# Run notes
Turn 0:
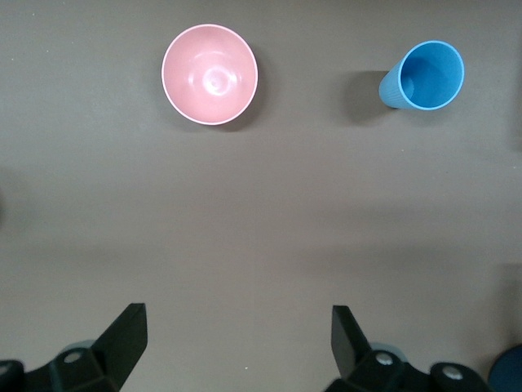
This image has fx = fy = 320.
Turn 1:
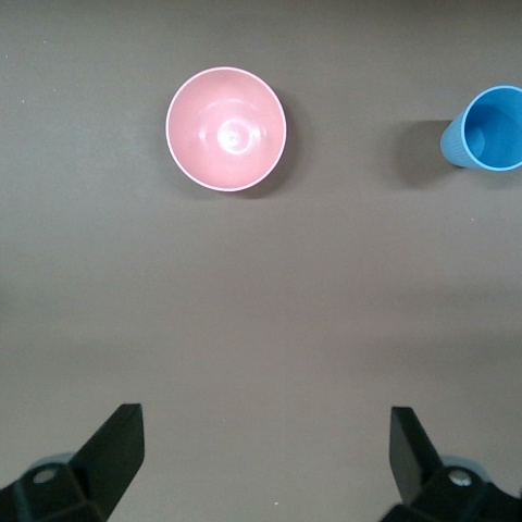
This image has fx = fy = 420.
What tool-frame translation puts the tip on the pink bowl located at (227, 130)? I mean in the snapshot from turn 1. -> Looks like 7.3 cm to the left, 17.9 cm up and 36.9 cm forward.
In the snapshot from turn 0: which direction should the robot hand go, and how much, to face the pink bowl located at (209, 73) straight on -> Slide 6.7 cm to the left and 21.0 cm up.
